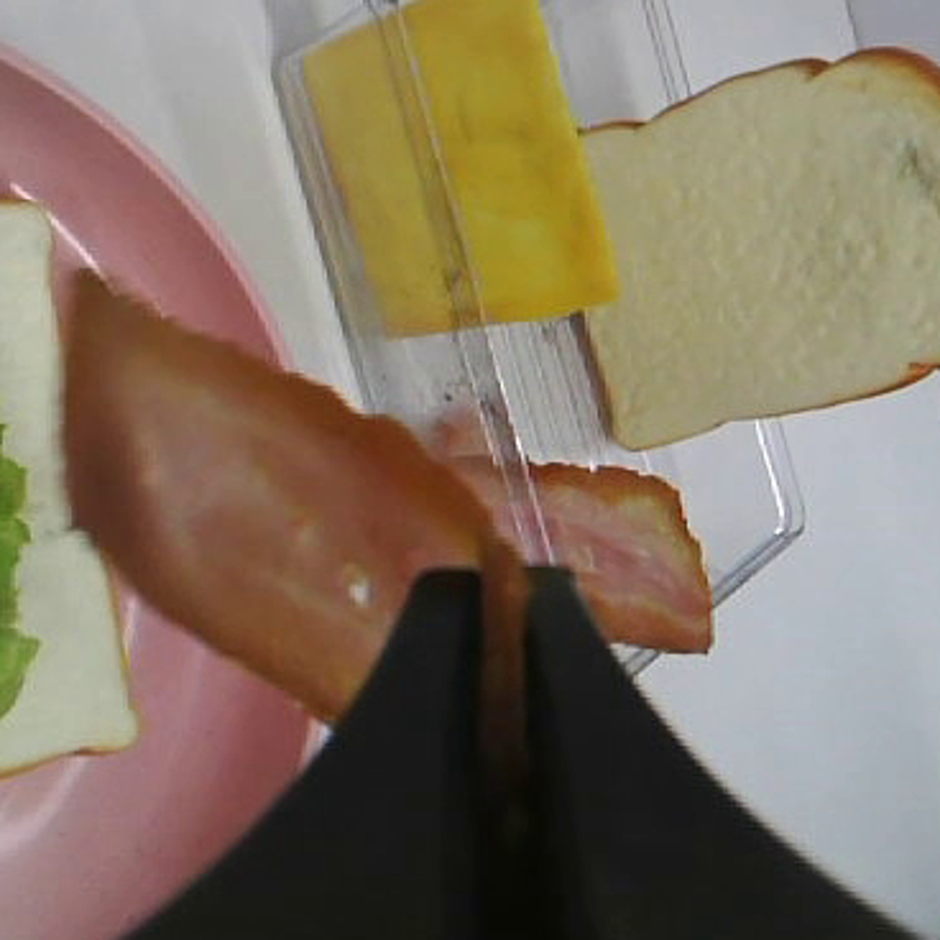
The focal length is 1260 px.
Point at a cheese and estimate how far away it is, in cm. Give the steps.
Pixel: (478, 44)
Opposite edges: (411, 6), (504, 319)
Size in the image = √((504 − 411)² + (319 − 6)²) = 327 px
True size ≈ 7.7 cm
Distance = focal length × true size ÷ size in the image = 1260 × 7.7 ÷ 327 = 29.7 cm
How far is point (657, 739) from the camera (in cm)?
8.6
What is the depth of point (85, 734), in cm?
23.7
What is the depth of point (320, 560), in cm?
16.7
